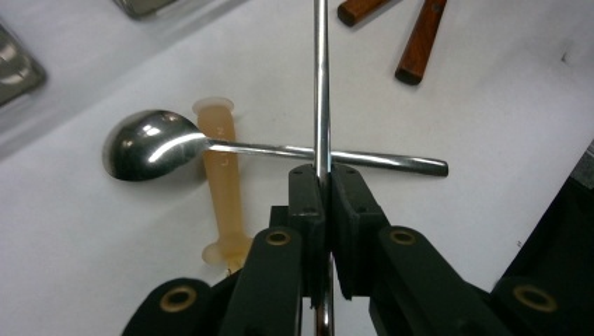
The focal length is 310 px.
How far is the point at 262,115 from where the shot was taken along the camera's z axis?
17.2cm

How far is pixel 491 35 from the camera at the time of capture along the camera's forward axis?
0.708 feet

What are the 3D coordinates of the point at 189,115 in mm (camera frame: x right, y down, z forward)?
(-59, -29, 167)

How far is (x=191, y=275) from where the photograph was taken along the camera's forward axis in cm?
14.0

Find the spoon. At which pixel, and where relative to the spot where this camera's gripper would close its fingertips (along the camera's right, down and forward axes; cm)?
(150, 144), offset (-7.8, -1.8, 2.8)

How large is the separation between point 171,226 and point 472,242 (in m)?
0.156

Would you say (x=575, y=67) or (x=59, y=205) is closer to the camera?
(x=59, y=205)

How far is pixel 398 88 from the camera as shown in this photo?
7.47 inches

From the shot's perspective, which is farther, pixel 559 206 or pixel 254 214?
pixel 559 206

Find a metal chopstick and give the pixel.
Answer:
(320, 84)

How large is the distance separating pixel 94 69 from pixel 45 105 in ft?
0.102

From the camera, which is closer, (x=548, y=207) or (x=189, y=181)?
(x=189, y=181)

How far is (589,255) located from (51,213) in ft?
0.927

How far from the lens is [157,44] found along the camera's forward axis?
0.179 metres

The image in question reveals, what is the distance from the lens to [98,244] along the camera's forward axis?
0.139 metres

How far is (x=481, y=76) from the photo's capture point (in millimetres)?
202

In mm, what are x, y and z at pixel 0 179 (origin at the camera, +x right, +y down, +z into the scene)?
(-140, 5, 143)

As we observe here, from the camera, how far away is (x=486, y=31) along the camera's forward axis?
21.7cm

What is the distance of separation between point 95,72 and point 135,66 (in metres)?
0.021
